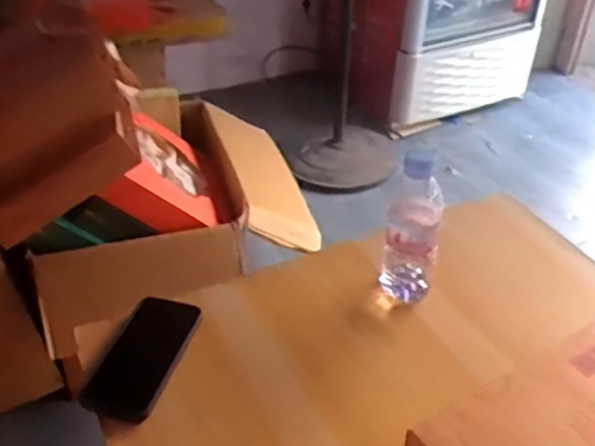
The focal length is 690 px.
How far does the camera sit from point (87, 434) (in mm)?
1503

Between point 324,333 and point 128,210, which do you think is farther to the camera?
point 128,210

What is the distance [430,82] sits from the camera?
8.146 feet

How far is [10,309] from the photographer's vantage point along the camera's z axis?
4.459 feet

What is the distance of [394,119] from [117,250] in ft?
4.805

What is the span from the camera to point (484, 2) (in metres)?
2.483

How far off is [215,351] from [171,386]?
5.7 cm

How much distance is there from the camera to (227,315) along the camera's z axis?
2.412ft

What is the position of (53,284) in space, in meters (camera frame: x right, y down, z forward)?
(-0.484, 0.123, 1.349)

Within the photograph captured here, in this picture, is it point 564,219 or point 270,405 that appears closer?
point 270,405

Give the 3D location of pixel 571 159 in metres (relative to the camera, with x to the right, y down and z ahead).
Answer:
(1.011, -0.234, 2.569)

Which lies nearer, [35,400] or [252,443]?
[252,443]

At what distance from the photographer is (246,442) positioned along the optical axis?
0.677 m

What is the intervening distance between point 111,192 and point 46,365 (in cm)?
45.8

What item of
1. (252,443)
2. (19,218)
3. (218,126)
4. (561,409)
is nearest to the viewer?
(561,409)

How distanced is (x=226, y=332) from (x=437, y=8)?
76.70 inches

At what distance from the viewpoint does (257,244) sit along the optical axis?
1.441 meters

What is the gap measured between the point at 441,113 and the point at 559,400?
2099 mm

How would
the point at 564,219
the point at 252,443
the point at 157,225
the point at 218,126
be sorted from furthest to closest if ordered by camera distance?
the point at 564,219 → the point at 218,126 → the point at 157,225 → the point at 252,443

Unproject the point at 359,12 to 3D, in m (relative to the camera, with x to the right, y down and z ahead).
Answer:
(0.202, -0.692, 2.269)

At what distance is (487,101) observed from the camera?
8.975ft

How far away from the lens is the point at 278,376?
2.320ft

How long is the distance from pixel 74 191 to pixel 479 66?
1874 mm
